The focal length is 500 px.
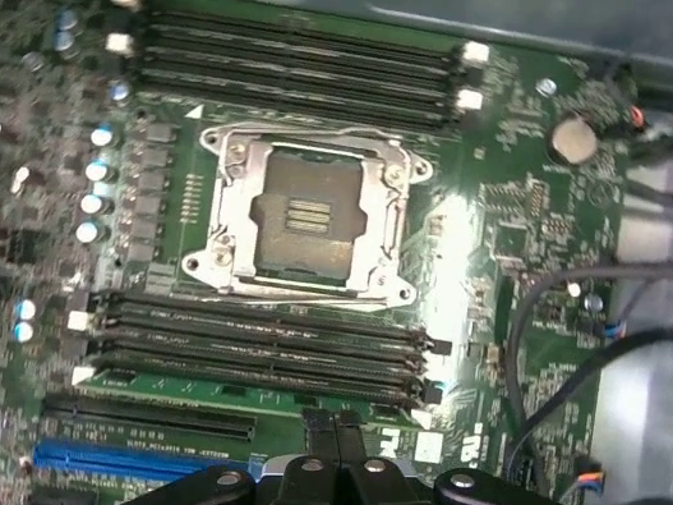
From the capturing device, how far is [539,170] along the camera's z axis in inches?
9.21

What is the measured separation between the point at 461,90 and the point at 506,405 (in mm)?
141

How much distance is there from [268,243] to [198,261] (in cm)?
3.1

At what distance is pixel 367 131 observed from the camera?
0.22 meters

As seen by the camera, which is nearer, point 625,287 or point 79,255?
point 79,255

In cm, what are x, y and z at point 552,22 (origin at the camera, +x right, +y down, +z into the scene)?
(9.0, -9.6, 21.2)

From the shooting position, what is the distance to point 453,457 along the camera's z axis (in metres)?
0.23

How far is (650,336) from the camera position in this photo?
0.24 meters

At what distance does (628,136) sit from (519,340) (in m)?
0.11

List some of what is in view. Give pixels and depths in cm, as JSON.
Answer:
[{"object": "empty processor socket", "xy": [303, 219], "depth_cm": 22.0}, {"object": "motherboard", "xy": [514, 221], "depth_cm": 23.3}]

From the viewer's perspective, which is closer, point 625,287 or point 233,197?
point 233,197

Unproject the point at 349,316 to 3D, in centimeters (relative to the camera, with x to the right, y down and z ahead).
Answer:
(0.5, 2.8, 22.4)

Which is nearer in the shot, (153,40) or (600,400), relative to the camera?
(153,40)

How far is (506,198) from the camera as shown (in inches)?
9.14

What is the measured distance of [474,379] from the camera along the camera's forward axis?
23.1cm

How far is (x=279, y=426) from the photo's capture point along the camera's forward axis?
22.3 centimetres

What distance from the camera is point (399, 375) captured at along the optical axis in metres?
0.22

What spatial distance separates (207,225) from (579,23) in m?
0.18
